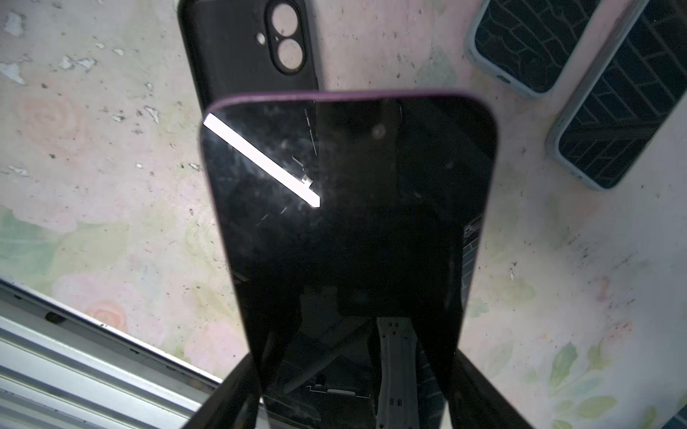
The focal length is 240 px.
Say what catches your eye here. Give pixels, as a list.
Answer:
- phone (349, 207)

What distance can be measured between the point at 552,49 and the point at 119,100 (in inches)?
11.29

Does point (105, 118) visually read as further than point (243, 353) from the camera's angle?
No

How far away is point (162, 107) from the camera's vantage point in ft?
0.508

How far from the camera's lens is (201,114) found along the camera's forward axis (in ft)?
0.520

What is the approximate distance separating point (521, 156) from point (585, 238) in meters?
0.104

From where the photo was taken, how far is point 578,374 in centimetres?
26.2

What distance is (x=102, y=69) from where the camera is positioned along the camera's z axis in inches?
5.76

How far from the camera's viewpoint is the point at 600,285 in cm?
23.6

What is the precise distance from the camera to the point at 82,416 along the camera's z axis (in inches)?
7.88

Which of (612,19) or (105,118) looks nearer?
(105,118)

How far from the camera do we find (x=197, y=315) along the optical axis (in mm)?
192

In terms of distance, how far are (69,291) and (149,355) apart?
71 millimetres

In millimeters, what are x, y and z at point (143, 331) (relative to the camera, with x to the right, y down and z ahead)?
(-163, 79, 190)

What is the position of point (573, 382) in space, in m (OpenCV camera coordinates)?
(0.247, 0.163, 0.265)

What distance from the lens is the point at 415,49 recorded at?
0.166 metres

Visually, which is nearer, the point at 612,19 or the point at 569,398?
the point at 612,19

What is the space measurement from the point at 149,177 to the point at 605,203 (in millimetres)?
366
